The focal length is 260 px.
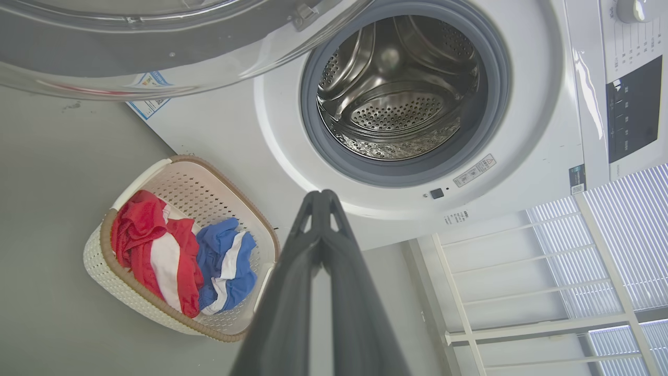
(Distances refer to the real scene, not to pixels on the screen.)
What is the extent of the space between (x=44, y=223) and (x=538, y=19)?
2.533ft

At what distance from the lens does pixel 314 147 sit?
1.715 feet

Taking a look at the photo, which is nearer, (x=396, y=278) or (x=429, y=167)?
(x=429, y=167)

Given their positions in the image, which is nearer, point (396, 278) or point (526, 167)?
point (526, 167)

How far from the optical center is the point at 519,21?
342mm

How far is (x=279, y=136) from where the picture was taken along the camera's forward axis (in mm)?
516

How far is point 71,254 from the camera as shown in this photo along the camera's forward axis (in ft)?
1.26

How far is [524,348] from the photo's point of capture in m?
1.50

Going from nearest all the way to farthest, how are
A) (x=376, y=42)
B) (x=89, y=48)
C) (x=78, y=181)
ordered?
(x=89, y=48) < (x=78, y=181) < (x=376, y=42)

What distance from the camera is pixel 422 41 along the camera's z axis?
677 mm

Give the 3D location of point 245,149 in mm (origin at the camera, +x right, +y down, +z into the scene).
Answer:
(-177, -65, 528)

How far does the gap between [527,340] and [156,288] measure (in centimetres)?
200.2

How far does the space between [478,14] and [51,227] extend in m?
0.71

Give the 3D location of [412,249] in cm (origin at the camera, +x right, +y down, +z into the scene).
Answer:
(62.2, 53.2, 198.6)

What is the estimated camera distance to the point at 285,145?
526 millimetres

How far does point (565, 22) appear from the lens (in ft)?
1.07

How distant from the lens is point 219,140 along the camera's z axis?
52.5 cm

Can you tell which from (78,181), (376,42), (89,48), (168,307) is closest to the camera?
(89,48)

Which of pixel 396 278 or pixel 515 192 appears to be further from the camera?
pixel 396 278

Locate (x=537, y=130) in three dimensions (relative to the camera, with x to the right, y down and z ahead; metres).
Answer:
(0.348, -0.085, 0.424)

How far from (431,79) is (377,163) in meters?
0.38

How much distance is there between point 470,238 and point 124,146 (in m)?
2.10

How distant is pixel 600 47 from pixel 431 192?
13.44 inches
